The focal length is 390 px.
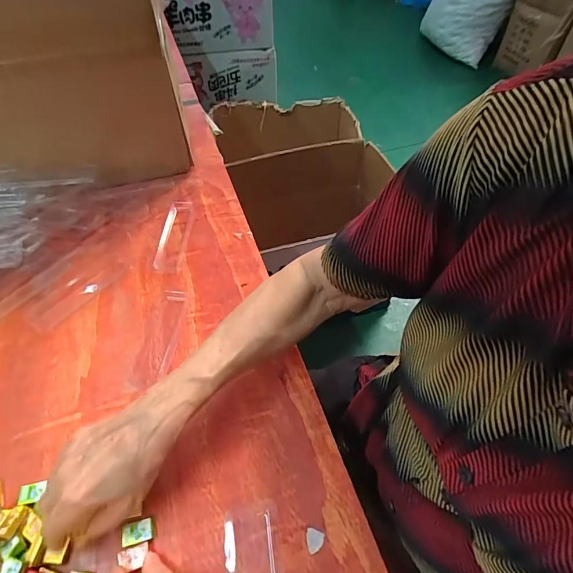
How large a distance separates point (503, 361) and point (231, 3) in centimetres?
187.2

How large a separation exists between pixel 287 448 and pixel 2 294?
1.342 ft

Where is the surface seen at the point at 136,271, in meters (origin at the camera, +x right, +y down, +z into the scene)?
(-0.200, -0.020, 0.523)

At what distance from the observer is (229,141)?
62.43 inches

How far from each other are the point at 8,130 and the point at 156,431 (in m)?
0.46

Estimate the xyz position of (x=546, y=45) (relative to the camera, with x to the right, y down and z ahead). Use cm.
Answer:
(139.6, -129.3, 210.8)

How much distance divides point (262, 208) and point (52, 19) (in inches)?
30.30

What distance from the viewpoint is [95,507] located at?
0.952 ft

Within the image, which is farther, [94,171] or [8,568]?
[94,171]

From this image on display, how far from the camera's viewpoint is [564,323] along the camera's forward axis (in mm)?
212

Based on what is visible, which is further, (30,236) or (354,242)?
(30,236)

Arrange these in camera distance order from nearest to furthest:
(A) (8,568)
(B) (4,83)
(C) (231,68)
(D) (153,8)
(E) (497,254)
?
(E) (497,254)
(A) (8,568)
(B) (4,83)
(D) (153,8)
(C) (231,68)

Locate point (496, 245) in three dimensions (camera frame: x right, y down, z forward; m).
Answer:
(0.128, -0.025, 0.239)

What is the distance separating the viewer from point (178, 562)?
1.080 ft

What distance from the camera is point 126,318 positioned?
1.561 ft

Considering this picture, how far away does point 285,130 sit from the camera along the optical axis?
5.415 feet

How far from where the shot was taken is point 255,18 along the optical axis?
1.74 meters

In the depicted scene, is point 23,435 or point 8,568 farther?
point 23,435

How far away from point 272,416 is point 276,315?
11.1cm

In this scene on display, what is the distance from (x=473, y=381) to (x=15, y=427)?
1.410 feet

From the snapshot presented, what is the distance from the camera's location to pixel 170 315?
0.48 metres

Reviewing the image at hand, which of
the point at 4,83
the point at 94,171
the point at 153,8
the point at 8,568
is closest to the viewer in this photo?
the point at 8,568

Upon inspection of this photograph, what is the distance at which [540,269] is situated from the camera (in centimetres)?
22.0
